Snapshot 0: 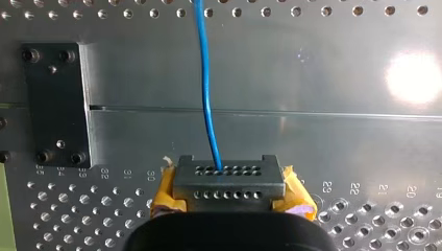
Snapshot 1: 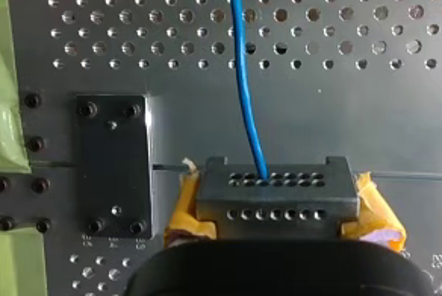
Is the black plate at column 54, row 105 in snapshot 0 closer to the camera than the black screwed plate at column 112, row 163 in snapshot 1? yes
